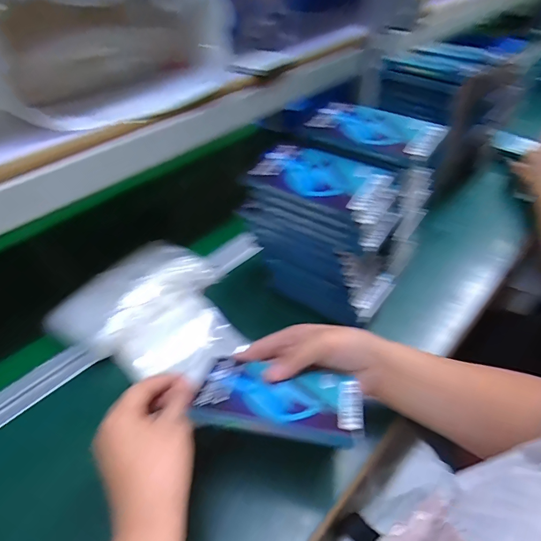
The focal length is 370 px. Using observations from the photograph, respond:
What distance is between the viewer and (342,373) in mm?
334

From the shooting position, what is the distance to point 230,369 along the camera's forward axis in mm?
338

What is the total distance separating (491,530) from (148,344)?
1.163 ft

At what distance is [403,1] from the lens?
19.63 inches

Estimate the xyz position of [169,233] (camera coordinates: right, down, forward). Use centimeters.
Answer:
(-20.6, -7.5, 75.5)

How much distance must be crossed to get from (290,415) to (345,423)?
4.1 cm

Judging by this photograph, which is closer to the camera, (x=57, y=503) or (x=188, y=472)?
(x=188, y=472)

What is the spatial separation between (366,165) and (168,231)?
47.7 cm

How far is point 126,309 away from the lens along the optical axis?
42.9 centimetres

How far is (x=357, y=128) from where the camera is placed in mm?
398

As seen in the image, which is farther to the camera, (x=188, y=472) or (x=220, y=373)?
(x=220, y=373)

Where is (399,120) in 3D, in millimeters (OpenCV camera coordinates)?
(140, -163, 403)

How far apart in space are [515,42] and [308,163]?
3.175ft

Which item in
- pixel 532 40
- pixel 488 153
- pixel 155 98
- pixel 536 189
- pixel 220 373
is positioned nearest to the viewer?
pixel 220 373

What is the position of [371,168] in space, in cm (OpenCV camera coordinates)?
(10.4, -10.4, 38.0)

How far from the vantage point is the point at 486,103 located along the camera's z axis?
58.3 cm

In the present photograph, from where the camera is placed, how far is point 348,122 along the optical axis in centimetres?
40.4

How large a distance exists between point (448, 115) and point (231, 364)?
491 mm

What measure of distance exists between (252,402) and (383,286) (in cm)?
23.6

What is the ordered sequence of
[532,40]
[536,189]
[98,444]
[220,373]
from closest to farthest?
[98,444] < [220,373] < [536,189] < [532,40]

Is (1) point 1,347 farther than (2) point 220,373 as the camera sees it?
Yes

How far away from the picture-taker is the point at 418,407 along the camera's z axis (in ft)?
1.105

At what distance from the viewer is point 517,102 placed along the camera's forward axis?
625 millimetres
